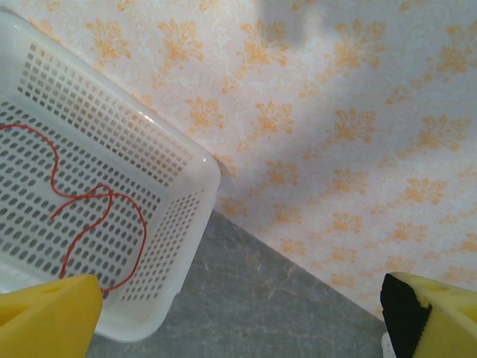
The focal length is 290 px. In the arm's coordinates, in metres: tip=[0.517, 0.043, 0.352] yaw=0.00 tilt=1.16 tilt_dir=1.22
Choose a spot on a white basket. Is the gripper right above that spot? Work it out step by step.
White basket: pixel (112, 141)
Where the gripper would land: (53, 349)
Error right in the image ≈ -0.008 m, ignoring height (the point only appears right of the landing spot because of the viewpoint)
Error up in the image ≈ 0.267 m
Image right, in the arm's axes = (cos(yaw), sin(yaw)) = (cos(0.00), sin(0.00)) = (1.000, 0.000)
Image up, in the arm's axes = (-sin(yaw), cos(yaw)) = (0.000, 1.000)
Move = error right · image right + error up · image up = -0.008 · (1.000, 0.000) + 0.267 · (0.000, 1.000) = (-0.008, 0.267) m
Goal = tip + move = (0.517, 0.043) + (-0.008, 0.267) = (0.509, 0.310) m
Distance to move = √((-0.008)² + 0.267²) = 0.267 m
Lined up (within 0.02 m)? 0.267 ≥ 0.02, so no
